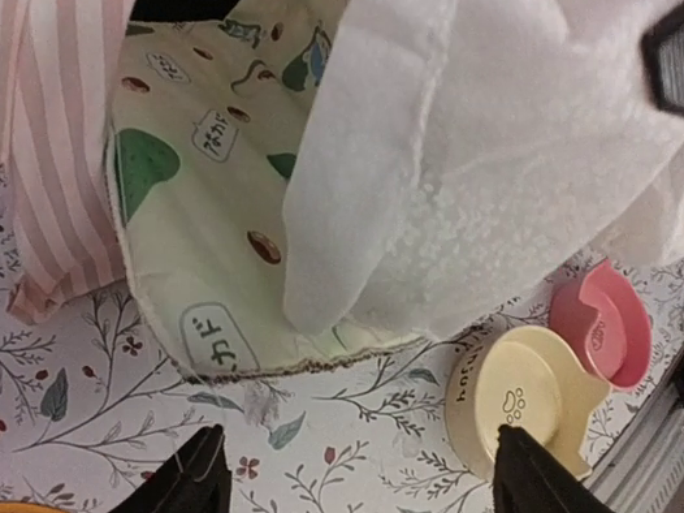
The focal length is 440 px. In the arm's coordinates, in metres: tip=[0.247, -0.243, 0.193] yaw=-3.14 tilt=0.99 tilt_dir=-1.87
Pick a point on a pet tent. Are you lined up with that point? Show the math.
Pet tent: at (65, 116)
Spot straight below the gripper: (237, 438)
Gap right in the picture ≈ -0.102 m
Gap up in the picture ≈ 0.100 m
Picture right, in the arm's axes = (cos(yaw), sin(yaw)) = (cos(-3.14), sin(-3.14)) = (-1.000, -0.002)
Picture up, in the arm's axes = (-sin(yaw), cos(yaw)) = (0.002, -1.000)
Move = gap right × picture right + gap up × picture up = -0.102 × (-1.000, -0.002) + 0.100 × (0.002, -1.000) = (0.102, -0.100) m
Target = tip + move = (0.247, -0.243) + (0.102, -0.100) = (0.349, -0.343) m
Distance to move = √(0.102² + (-0.100)²) = 0.143 m
Lined up (within 0.02 m)? 0.143 ≥ 0.02, so no
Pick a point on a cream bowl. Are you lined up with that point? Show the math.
Cream bowl: at (520, 402)
Spot straight below the gripper: (237, 438)
Gap right in the picture ≈ 0.219 m
Gap up in the picture ≈ 0.026 m
Picture right, in the arm's axes = (cos(yaw), sin(yaw)) = (cos(-3.14), sin(-3.14)) = (-1.000, -0.002)
Picture up, in the arm's axes = (-sin(yaw), cos(yaw)) = (0.002, -1.000)
Move = gap right × picture right + gap up × picture up = 0.219 × (-1.000, -0.002) + 0.026 × (0.002, -1.000) = (-0.219, -0.026) m
Target = tip + move = (0.247, -0.243) + (-0.219, -0.026) = (0.028, -0.269) m
Distance to move = √((-0.219)² + (-0.026)²) = 0.221 m
Lined up (within 0.02 m)? 0.221 ≥ 0.02, so no
